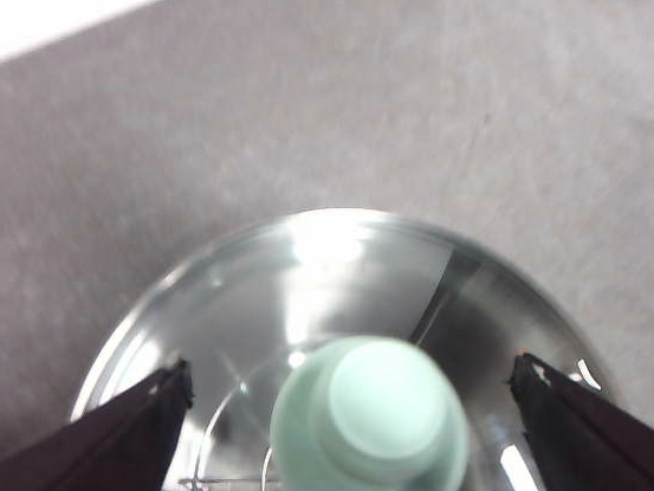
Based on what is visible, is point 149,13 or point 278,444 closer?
point 278,444

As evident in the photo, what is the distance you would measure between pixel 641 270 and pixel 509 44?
0.789ft

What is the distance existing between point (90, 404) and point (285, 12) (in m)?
0.42

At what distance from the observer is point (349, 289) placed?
0.20 meters

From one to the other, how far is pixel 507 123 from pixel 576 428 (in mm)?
378

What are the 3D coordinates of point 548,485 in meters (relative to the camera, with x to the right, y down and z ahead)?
(0.043, 0.047, 0.104)

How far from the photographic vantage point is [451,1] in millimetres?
513

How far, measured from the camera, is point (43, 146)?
0.39 metres

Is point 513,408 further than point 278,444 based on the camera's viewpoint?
Yes

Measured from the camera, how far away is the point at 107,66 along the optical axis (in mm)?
431

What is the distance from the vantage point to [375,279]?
0.20 meters

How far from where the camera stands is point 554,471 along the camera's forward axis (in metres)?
0.10

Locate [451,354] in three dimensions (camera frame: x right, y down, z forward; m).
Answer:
(0.048, 0.042, 0.207)

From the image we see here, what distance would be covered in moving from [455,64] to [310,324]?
0.35 m

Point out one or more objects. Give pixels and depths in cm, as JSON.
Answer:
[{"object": "green knob", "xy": [370, 427], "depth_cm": 11.4}]

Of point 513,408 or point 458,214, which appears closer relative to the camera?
point 513,408

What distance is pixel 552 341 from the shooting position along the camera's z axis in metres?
0.18

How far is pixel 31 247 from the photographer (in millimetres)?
342
